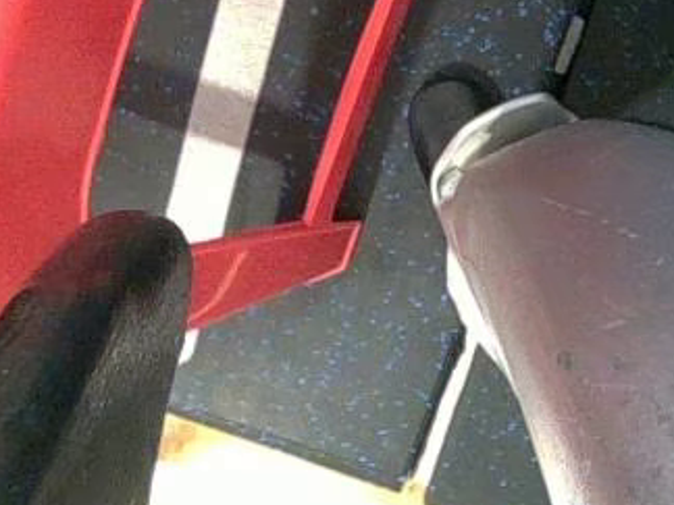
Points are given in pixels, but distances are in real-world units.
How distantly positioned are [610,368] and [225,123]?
534 millimetres

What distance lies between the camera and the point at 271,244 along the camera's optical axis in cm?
45.2

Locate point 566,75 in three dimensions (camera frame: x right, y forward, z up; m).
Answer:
(0.174, 0.622, 0.134)

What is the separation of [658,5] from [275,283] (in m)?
0.35

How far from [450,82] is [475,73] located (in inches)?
1.15

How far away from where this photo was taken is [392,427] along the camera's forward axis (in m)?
0.71

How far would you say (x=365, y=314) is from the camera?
68.0 cm

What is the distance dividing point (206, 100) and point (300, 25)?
91mm

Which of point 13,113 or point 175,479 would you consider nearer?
point 13,113

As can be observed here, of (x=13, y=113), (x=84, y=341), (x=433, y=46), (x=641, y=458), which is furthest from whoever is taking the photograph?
(x=433, y=46)

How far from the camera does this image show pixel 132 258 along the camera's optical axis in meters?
0.09

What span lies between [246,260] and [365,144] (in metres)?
0.25

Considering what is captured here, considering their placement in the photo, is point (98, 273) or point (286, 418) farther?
point (286, 418)

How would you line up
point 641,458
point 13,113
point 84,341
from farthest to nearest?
point 13,113 → point 641,458 → point 84,341

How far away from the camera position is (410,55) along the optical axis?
0.62 meters

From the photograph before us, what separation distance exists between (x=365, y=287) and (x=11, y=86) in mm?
486

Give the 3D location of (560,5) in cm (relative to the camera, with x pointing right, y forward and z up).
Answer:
(16.3, 59.5, 18.0)

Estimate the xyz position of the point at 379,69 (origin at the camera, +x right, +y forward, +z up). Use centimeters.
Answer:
(3.1, 60.6, 13.4)

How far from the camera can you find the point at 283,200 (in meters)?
0.64

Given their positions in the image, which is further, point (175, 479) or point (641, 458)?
point (175, 479)

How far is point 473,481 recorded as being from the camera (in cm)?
71.1

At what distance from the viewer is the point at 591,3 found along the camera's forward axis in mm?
599

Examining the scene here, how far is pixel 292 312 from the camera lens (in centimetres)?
68.7
